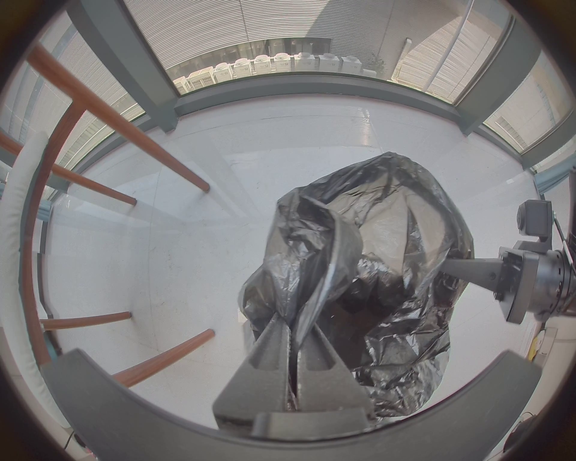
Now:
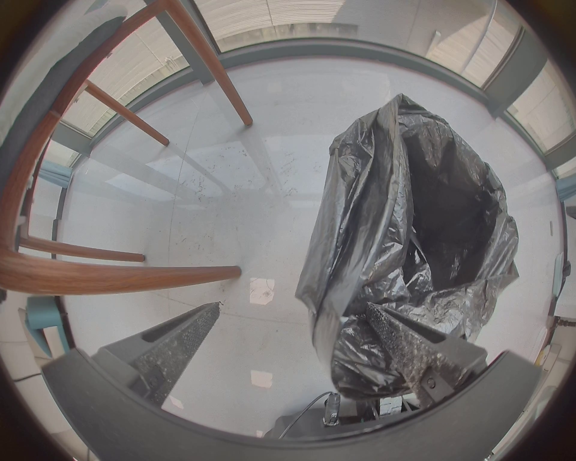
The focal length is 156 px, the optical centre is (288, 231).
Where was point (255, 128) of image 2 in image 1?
[213, 193]
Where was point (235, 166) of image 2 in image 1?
[198, 236]
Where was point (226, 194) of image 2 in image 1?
[193, 264]
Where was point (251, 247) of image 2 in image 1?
[220, 313]
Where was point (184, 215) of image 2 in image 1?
[159, 281]
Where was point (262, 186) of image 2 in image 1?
[223, 258]
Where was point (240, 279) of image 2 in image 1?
[215, 338]
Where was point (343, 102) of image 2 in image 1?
[300, 154]
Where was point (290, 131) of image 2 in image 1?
[246, 196]
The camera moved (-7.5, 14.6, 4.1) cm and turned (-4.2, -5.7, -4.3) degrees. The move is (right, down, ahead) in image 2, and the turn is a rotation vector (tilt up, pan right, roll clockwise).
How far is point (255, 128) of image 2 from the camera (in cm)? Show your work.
In image 1: (213, 193)
Lens distortion: too large to triangulate
Depth by eye ~ 41.6 cm
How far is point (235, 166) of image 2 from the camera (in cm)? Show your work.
In image 1: (198, 236)
Lens distortion: too large to triangulate
Depth by eye ~ 40.7 cm
